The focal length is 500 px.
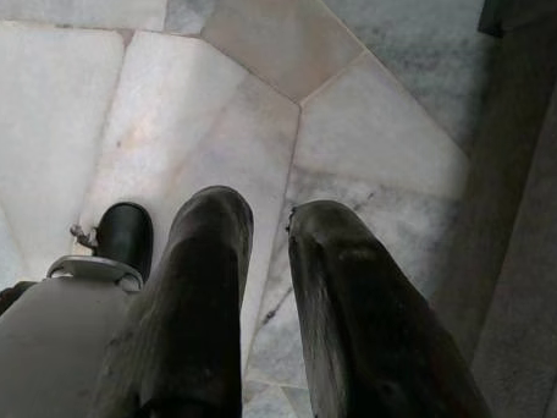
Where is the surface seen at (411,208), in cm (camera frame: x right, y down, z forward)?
(18.5, -0.1, 71.4)

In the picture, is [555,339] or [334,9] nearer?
[555,339]

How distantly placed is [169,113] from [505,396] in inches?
19.17

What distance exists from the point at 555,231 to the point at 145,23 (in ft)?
1.688

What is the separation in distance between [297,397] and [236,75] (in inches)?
18.17

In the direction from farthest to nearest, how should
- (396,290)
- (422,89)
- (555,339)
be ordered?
(422,89) → (555,339) → (396,290)

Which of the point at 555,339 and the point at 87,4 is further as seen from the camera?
the point at 87,4

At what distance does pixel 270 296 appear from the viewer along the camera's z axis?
2.275 feet

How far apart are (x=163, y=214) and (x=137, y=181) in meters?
0.056

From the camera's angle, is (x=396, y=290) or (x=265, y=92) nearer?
(x=396, y=290)

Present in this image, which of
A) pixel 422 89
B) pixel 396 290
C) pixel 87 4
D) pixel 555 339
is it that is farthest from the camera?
pixel 422 89

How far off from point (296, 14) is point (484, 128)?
28.3 centimetres

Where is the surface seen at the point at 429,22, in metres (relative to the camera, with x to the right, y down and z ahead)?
(0.205, -0.255, 0.680)

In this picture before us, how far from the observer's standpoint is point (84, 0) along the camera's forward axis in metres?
0.598

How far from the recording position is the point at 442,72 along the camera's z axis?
694 millimetres

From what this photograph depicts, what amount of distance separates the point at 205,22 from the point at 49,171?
28.4cm

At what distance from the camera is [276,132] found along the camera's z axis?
2.189ft

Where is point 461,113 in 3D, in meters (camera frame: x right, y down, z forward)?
(0.254, -0.135, 0.706)

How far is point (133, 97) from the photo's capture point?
24.74 inches

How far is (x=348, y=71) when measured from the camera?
672mm

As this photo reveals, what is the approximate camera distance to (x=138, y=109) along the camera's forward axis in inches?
24.86

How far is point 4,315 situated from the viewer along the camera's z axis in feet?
0.693

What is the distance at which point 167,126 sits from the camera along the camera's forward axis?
641 mm
